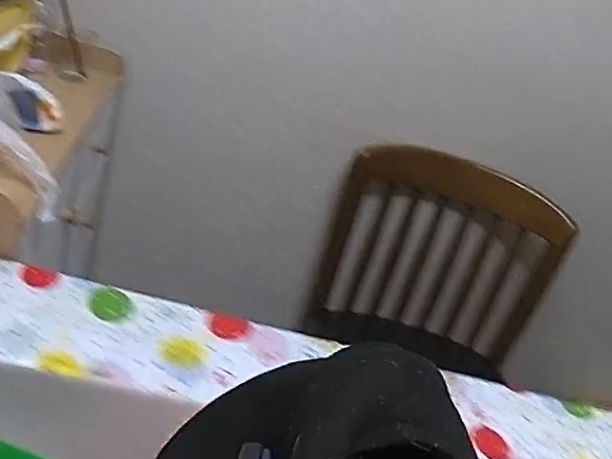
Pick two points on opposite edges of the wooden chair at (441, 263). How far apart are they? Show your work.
Actual size ≈ 44.1 cm
Opposite edges: (328, 227), (543, 296)
Size in pixels = √((543 − 328)² + (296 − 227)²) = 226 px
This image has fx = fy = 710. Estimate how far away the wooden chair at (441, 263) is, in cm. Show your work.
Distance from the camera = focal length × actual size / size in pixels = 710 × 44.1 / 226 = 138.5 cm
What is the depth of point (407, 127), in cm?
125.8
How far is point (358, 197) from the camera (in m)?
1.278
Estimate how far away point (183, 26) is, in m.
1.144
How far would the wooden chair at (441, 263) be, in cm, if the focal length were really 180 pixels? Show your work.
Distance from the camera = focal length × actual size / size in pixels = 180 × 44.1 / 226 = 35.1 cm
